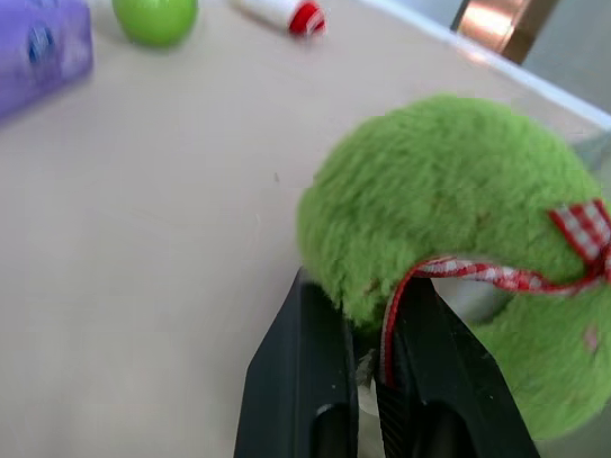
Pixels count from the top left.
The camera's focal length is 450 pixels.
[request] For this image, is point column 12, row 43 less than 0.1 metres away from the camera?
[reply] nope
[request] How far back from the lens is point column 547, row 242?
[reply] 0.077 metres
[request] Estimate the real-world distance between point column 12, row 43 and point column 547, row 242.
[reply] 0.319 metres
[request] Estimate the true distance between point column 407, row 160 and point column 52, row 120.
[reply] 0.297 metres
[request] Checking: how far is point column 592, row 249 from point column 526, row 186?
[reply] 0.017 metres
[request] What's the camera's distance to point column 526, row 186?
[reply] 0.074 metres
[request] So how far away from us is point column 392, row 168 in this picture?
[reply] 0.073 metres
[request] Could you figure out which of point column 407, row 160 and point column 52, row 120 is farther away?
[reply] point column 52, row 120
